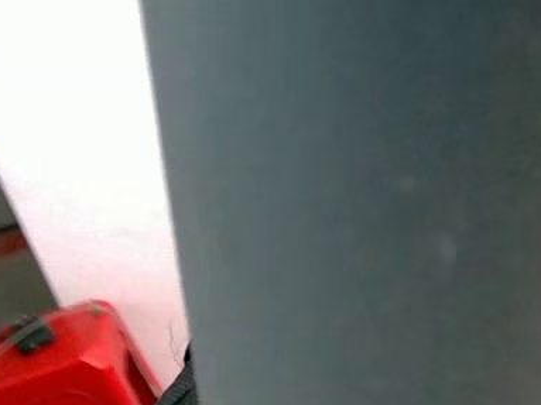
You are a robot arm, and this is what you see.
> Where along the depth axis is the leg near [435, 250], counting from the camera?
The leg near [435, 250] sits about 1.9 inches away.
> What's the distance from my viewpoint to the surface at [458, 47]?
1.7 inches, roughly.
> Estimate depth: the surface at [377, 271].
Roughly 2.0 inches.
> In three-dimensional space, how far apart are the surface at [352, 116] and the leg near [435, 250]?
Just about 0.5 inches.
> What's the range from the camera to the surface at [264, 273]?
It's roughly 2.1 inches from the lens.
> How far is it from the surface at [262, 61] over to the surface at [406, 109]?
Around 0.5 inches, point to point.
